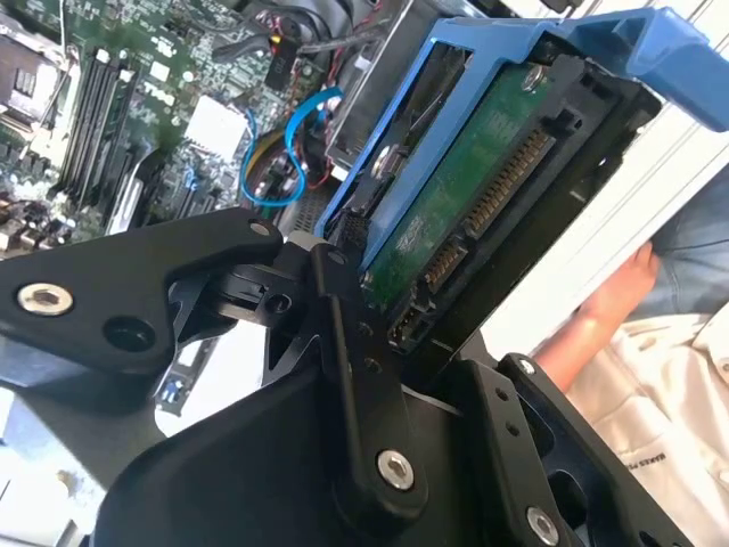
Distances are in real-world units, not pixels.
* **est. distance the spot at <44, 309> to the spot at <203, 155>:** 38.6 cm
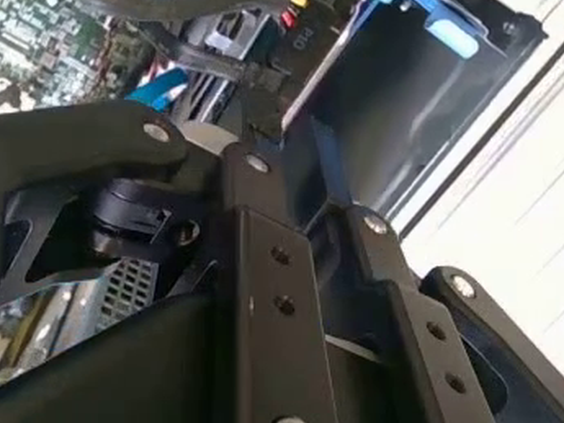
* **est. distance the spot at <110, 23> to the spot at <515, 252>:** 29.2 cm
